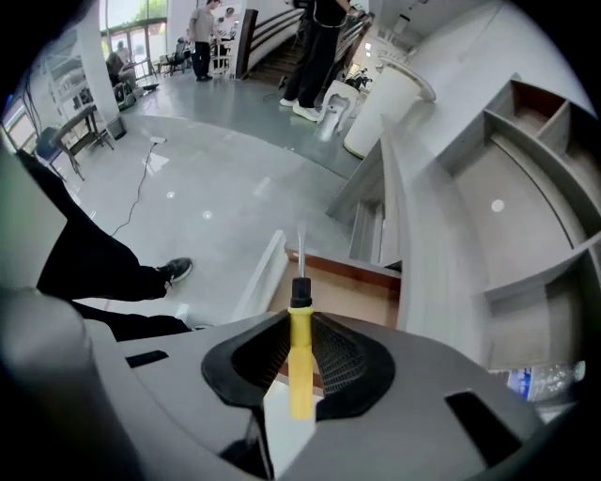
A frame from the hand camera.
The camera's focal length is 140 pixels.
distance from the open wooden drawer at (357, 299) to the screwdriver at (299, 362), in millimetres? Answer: 162
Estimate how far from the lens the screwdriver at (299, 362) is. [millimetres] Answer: 99
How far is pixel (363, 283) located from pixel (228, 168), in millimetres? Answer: 1157
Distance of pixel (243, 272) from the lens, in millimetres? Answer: 716
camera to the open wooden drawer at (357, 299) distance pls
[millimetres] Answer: 226
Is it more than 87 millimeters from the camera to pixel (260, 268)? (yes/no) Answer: yes
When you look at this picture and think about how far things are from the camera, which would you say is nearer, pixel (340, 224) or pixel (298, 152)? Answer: pixel (298, 152)
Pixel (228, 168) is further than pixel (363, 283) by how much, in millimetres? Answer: 711
